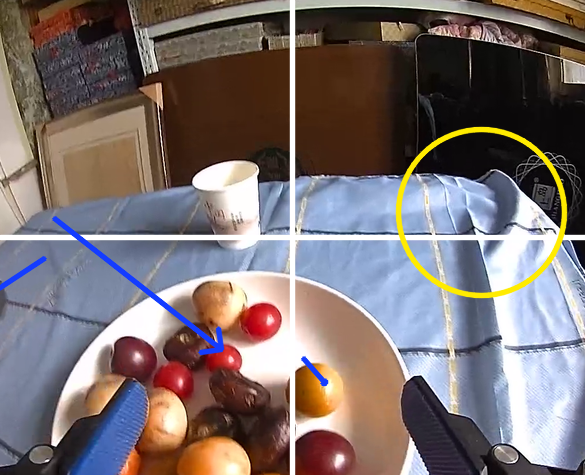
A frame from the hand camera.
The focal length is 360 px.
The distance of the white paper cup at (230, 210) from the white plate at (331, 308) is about 16.1 centimetres.
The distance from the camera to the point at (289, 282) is 29.6 centimetres.
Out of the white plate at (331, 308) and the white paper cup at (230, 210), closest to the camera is the white plate.
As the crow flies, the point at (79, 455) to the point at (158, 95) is 127.2 centimetres.
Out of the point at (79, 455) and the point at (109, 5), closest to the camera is the point at (79, 455).
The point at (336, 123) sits 112.5 centimetres from the camera.
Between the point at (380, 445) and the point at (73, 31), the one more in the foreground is the point at (380, 445).
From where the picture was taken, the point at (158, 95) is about 112.4 centimetres away.
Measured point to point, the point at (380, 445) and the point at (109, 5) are 187.9 centimetres apart.
